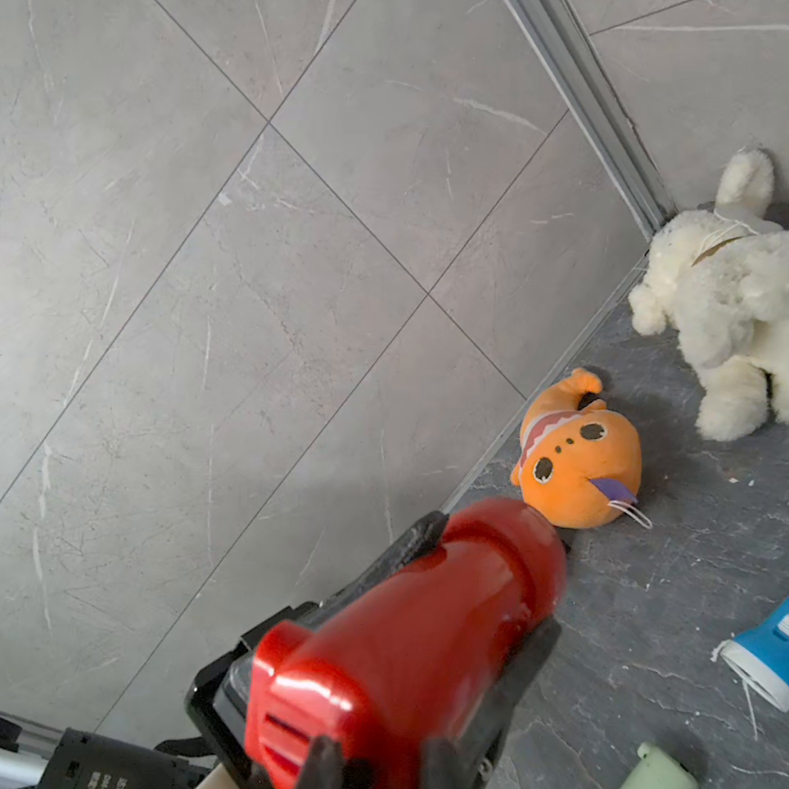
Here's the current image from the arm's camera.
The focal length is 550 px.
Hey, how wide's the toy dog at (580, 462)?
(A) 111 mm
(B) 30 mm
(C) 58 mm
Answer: (A)
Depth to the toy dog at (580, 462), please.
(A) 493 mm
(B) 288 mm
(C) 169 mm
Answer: (A)
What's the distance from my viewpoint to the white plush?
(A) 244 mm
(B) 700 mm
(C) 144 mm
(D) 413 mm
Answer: (D)
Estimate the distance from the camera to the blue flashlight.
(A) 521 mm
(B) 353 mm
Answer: (B)
